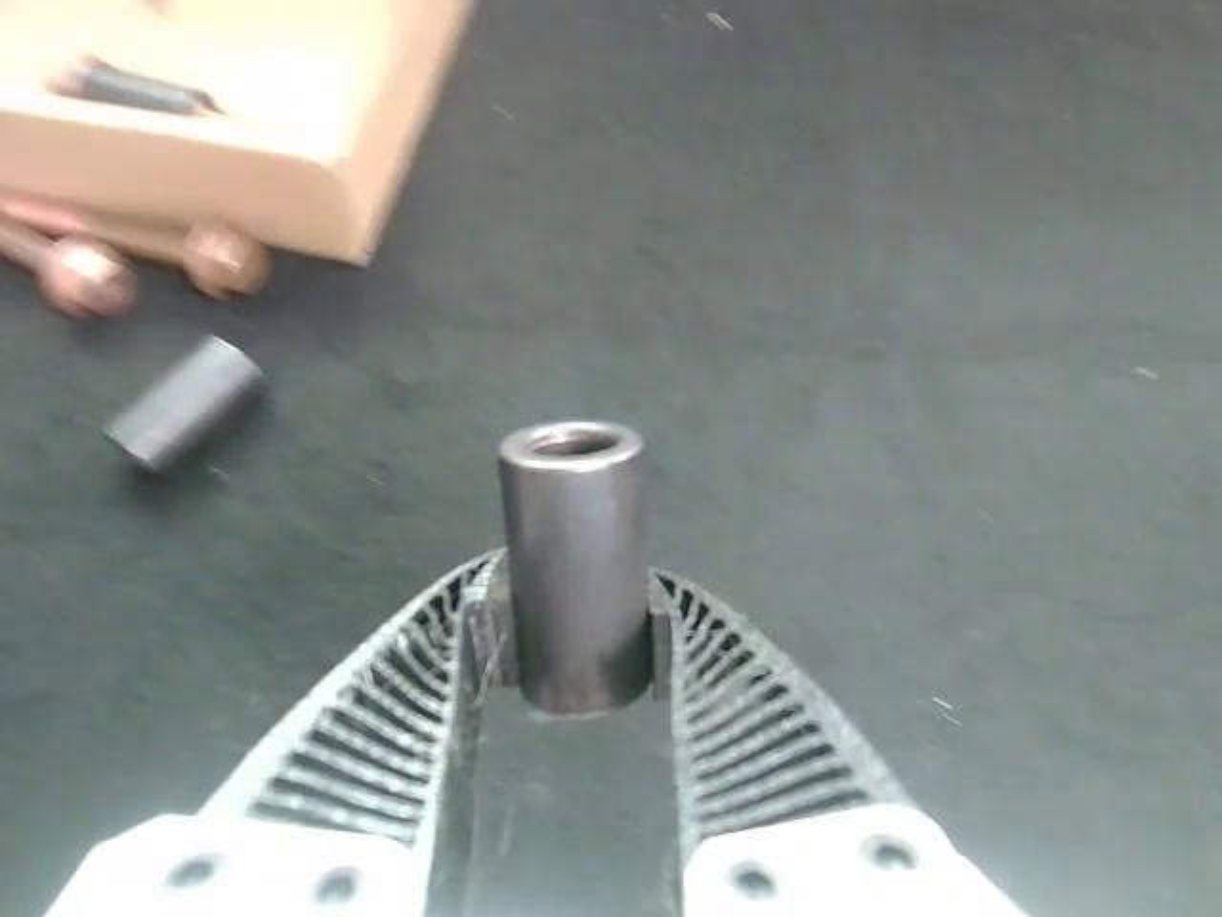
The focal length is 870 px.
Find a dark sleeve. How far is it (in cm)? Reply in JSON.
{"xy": [573, 553], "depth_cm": 11.0}
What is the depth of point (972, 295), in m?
0.267
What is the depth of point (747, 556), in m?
0.223
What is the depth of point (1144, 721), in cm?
21.1
